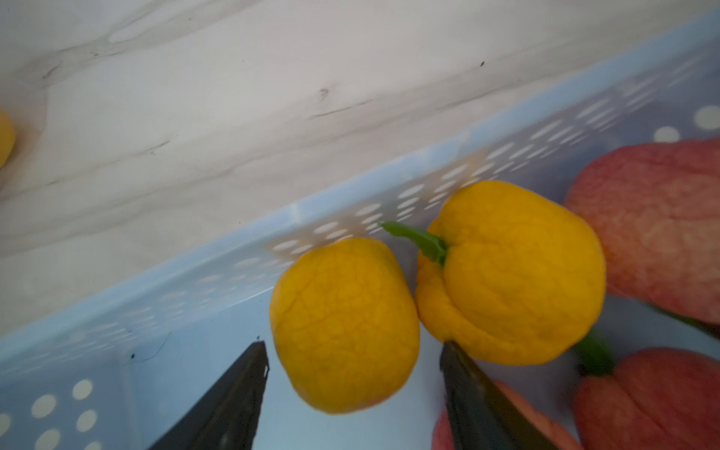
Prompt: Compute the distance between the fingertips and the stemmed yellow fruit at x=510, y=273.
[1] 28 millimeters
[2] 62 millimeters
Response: 2

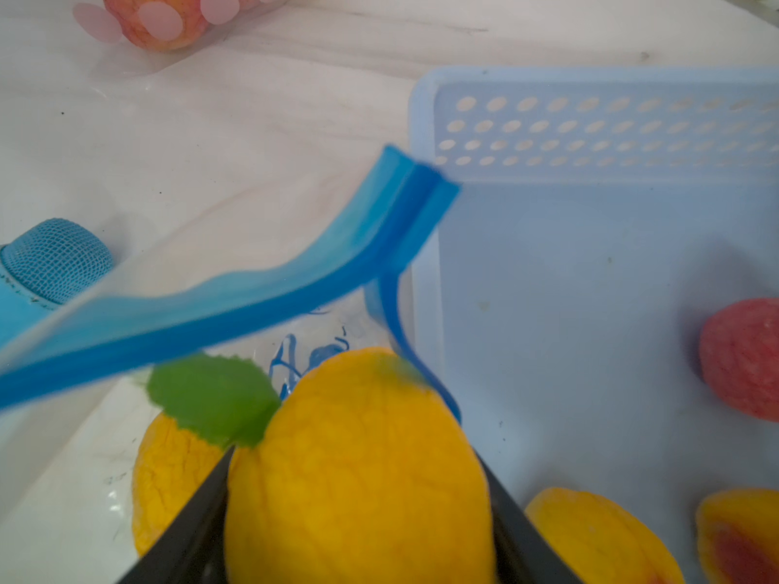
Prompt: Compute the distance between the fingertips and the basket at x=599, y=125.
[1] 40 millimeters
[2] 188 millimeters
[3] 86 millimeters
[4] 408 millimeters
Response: 2

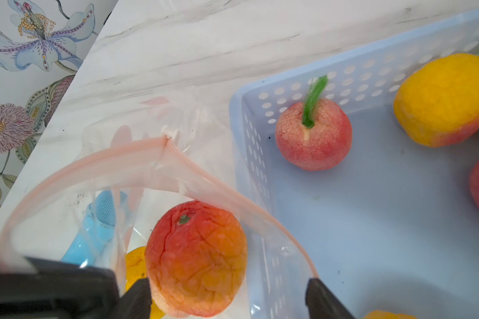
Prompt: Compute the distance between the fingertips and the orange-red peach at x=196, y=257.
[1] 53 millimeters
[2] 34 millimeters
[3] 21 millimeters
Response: 2

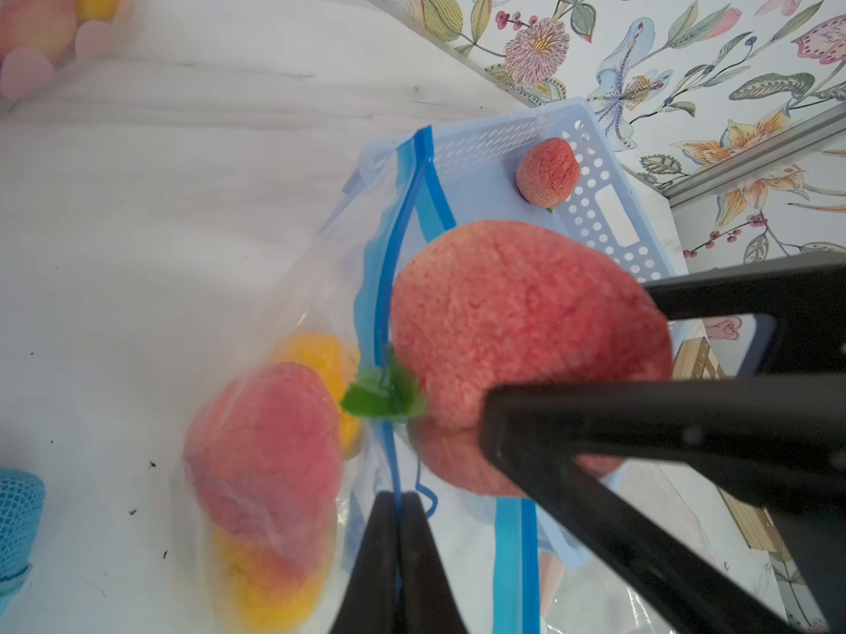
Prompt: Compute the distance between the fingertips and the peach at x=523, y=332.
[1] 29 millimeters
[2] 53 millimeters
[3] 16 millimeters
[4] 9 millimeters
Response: 2

